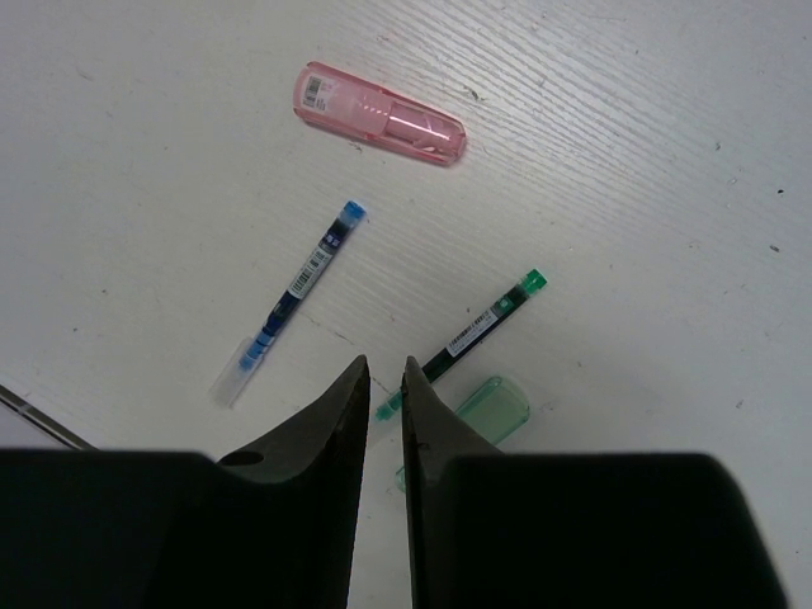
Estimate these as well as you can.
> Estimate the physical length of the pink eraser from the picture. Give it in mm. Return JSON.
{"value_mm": 85}
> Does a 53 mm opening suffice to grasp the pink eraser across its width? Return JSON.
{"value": true}
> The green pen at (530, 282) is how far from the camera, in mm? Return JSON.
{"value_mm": 239}
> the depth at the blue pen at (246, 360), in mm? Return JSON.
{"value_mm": 277}
